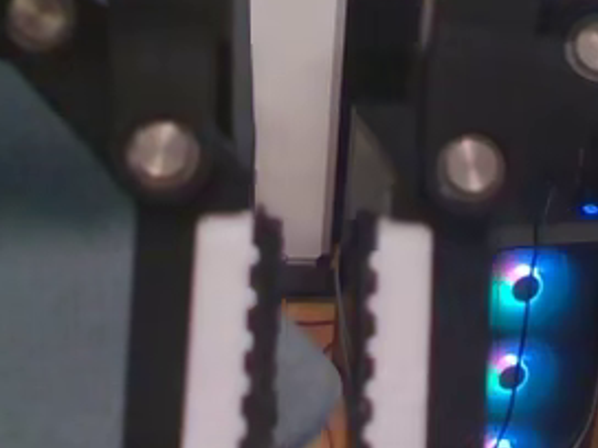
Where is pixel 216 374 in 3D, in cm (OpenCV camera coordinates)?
(-0.8, 1.5, 13.3)

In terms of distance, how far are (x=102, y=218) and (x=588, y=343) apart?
65.3 cm

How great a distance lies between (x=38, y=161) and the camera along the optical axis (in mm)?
1521

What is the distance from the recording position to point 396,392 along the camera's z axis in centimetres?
13.5

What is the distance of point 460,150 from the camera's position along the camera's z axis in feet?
0.450

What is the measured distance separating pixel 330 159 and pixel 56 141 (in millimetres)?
757

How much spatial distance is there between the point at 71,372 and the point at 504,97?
1221 millimetres

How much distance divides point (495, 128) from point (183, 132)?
0.032 m

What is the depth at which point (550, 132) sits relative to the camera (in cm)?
13.8

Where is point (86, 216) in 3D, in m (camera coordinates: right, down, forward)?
(-0.236, -0.009, 1.538)

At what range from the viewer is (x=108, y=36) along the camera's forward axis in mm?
137

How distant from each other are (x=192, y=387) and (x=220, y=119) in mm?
27

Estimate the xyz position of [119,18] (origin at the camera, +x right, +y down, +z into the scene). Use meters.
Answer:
(-0.017, -0.020, 0.134)

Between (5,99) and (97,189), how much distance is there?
0.450 feet

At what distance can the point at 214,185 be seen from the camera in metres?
0.137

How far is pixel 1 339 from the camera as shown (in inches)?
54.02

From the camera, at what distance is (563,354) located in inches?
68.83

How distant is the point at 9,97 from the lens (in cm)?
150.1

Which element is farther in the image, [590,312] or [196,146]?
[590,312]

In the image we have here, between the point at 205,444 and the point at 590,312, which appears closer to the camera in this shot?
the point at 205,444
